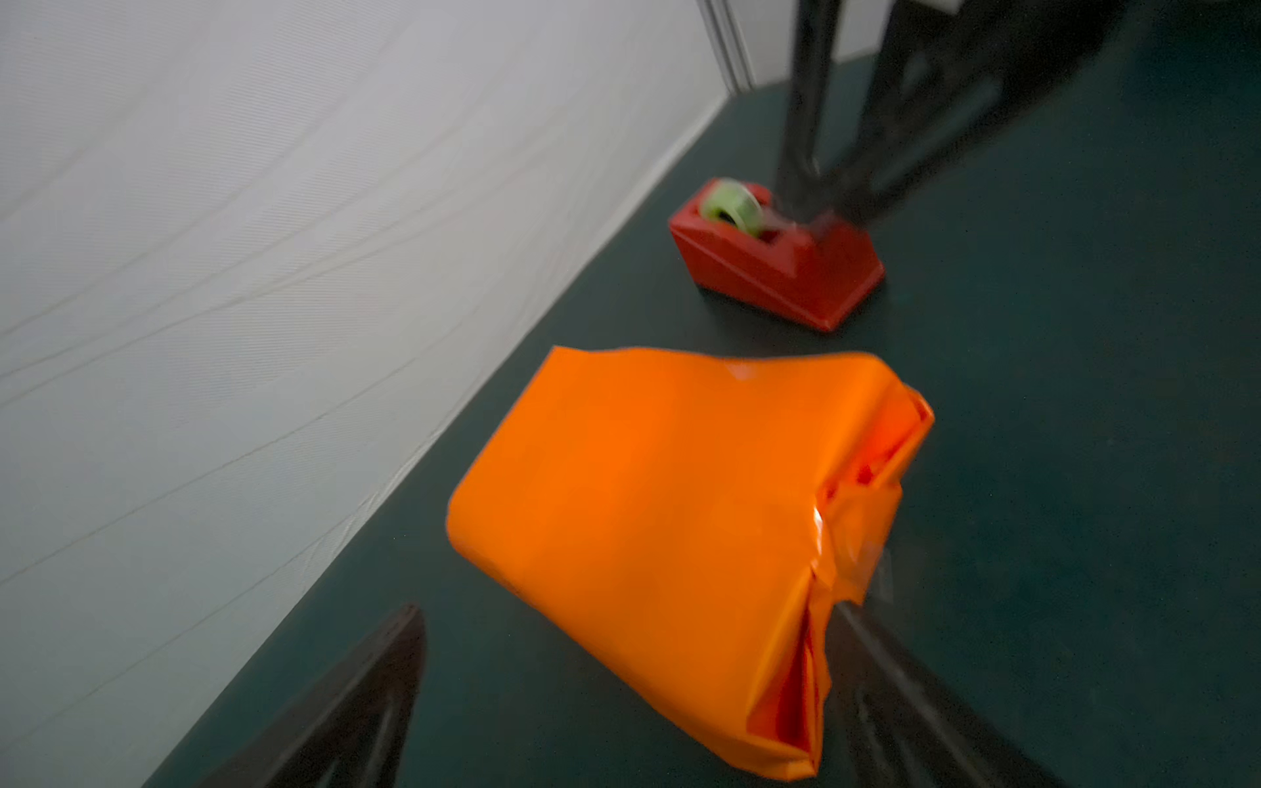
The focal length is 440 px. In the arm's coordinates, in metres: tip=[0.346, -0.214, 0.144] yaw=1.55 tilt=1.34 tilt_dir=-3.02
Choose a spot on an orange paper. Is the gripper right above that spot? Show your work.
Orange paper: at (676, 499)
Where the gripper would land: (723, 708)
Offset right in the picture ≈ -0.006 m
Offset up in the picture ≈ 0.069 m
Picture right, in the arm's axes = (cos(yaw), sin(yaw)) = (cos(1.55), sin(1.55)) = (0.021, 1.000)
Picture up, in the arm's axes = (-sin(yaw), cos(yaw)) = (-1.000, 0.021)
Move = offset right × picture right + offset up × picture up = -0.006 × (0.021, 1.000) + 0.069 × (-1.000, 0.021) = (-0.069, -0.005) m
New position = tip + move = (0.346, -0.214) + (-0.069, -0.005) = (0.277, -0.219) m
Length of the move = √((-0.069)² + (-0.005)²) = 0.069 m
Lined up (within 0.02 m)? 0.069 ≥ 0.02, so no
